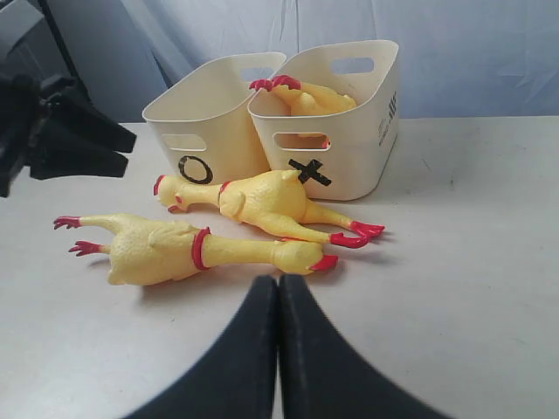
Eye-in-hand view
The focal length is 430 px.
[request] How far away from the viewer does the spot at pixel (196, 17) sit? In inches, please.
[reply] It's 39.2 in away.
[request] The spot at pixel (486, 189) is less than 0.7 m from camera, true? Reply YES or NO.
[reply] YES
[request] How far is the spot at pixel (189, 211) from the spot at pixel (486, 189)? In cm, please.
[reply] It comes to 43.0 cm.
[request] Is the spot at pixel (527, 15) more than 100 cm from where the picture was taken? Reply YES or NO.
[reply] NO
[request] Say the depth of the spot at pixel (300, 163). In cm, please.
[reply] Estimated at 58.2 cm.
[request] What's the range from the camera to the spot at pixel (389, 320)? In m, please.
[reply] It's about 0.436 m away.
